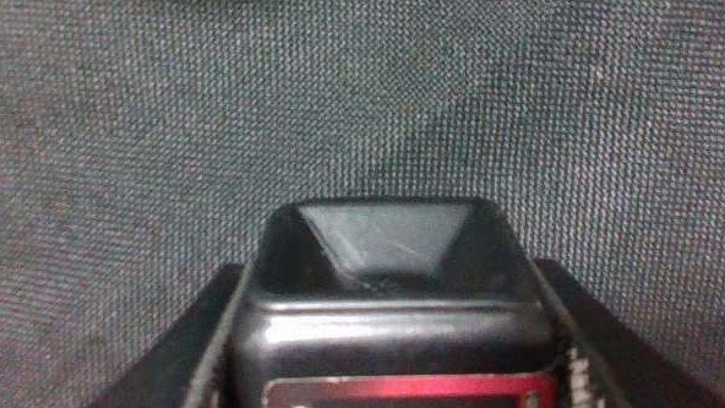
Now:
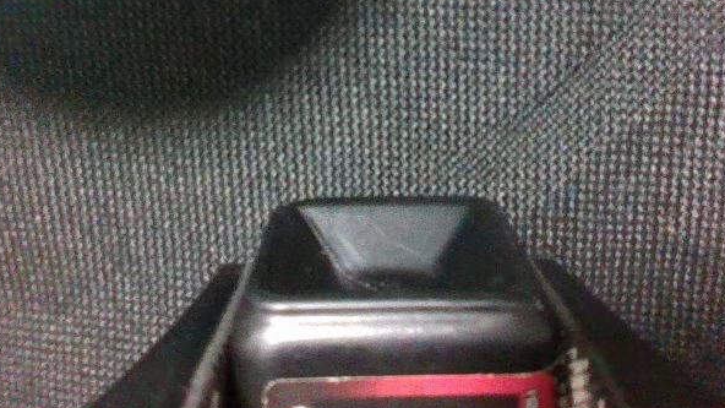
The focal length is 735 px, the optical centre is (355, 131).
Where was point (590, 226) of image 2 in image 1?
[541, 72]
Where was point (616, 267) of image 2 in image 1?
[559, 104]
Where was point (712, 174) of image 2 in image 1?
[628, 33]
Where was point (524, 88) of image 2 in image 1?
out of view
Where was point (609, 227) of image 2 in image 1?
[554, 73]
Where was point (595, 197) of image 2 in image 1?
[545, 50]
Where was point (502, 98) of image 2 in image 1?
out of view
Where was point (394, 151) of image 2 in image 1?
[400, 14]
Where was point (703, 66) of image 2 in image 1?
out of view
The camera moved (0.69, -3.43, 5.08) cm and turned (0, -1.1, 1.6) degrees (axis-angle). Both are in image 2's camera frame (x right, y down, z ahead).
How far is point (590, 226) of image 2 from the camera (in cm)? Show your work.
Same point in image 1: (541, 72)
Lens distortion: small
With the camera's turn undone = (541, 72) rotated by (0, 1.1, -1.6) degrees = (554, 66)
Shift in y = 66 − 226 = -160 px
Pixels from centre = 66 − 131 = -65 px
Depth = (focal length × move down − pixels from centre × move ahead) ÷ shift = (735 × (-3.43) − (-65) × 5.08) ÷ (-160) = (-2521.05 − (-330.2)) ÷ (-160) = -2190.85 ÷ (-160) = 13.7 cm
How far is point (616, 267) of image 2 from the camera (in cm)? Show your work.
Same point in image 1: (559, 104)
Lens distortion: small
With the camera's turn undone = (559, 104) rotated by (0, 1.1, -1.6) degrees = (573, 98)
Shift in y = 98 − 267 = -169 px
Pixels from centre = 98 − 131 = -33 px
Depth = (focal length × move down − pixels from centre × move ahead) ÷ shift = (735 × (-3.43) − (-33) × 5.08) ÷ (-169) = (-2521.05 − (-167.64)) ÷ (-169) = -2353.41 ÷ (-169) = 13.9 cm
